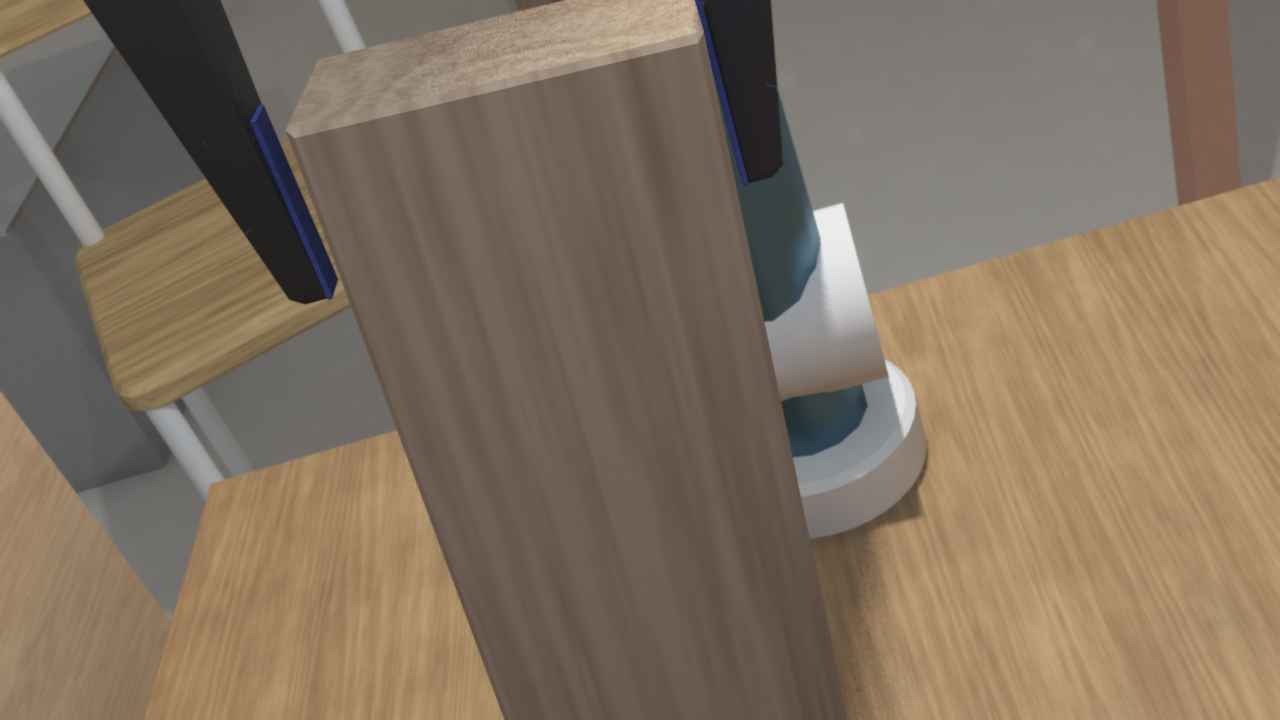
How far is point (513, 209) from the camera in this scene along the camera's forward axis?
0.20 metres

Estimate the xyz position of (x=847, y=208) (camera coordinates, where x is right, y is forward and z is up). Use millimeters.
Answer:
(306, 2128, 223)

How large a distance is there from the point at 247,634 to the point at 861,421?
0.34m

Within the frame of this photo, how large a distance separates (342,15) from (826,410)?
1.23 meters

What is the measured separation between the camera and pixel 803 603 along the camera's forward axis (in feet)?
0.76

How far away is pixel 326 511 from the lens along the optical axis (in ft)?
2.65

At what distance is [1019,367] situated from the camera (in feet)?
2.38

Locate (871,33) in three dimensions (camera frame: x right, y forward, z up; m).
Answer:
(0.407, 2.540, 0.574)

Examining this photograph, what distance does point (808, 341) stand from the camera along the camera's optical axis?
0.62m

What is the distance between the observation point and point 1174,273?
74.3 centimetres

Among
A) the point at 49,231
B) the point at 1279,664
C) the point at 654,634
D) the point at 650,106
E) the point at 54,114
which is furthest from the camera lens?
the point at 54,114

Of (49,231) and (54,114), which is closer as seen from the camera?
(49,231)

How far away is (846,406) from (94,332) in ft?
5.38

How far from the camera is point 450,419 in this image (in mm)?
211

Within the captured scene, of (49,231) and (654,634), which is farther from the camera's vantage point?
(49,231)

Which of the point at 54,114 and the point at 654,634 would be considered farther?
the point at 54,114

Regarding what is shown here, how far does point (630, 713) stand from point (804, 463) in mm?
431

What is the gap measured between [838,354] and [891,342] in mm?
157

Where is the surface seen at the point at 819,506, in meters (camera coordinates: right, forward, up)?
(0.082, 0.657, -0.067)

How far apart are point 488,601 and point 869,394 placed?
0.48 meters

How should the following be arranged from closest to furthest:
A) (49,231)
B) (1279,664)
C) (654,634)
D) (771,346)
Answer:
(654,634)
(1279,664)
(771,346)
(49,231)

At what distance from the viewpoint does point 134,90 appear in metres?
2.40

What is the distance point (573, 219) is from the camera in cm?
19.6
